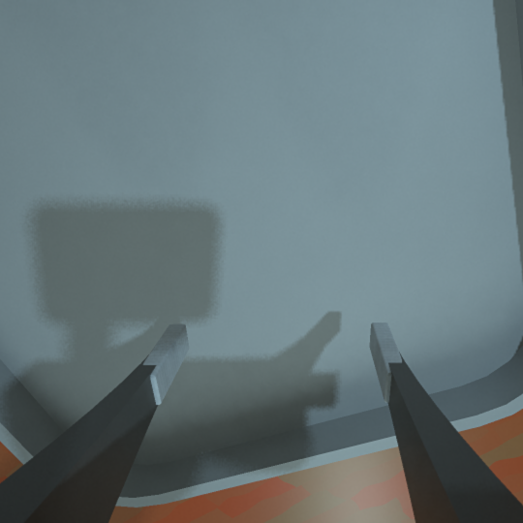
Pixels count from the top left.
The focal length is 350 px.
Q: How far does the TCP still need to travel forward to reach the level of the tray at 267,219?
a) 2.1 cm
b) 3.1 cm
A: b
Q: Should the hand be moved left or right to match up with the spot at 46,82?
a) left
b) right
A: a
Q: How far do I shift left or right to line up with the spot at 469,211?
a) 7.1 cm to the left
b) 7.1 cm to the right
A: b
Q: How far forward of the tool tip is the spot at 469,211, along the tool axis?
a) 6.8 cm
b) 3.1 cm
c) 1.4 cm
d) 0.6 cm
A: b
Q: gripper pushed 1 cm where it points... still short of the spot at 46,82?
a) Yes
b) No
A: a
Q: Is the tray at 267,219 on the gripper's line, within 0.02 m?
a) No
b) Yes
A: a
